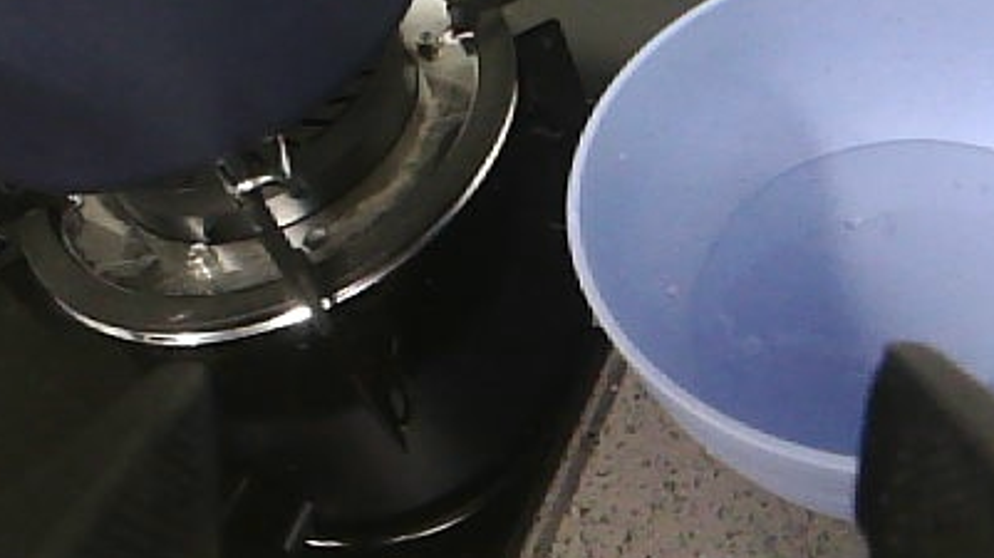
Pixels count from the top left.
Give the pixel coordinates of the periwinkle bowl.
(938, 214)

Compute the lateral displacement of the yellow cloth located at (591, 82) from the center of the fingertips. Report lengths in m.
I can't tell, because I don't see any yellow cloth.

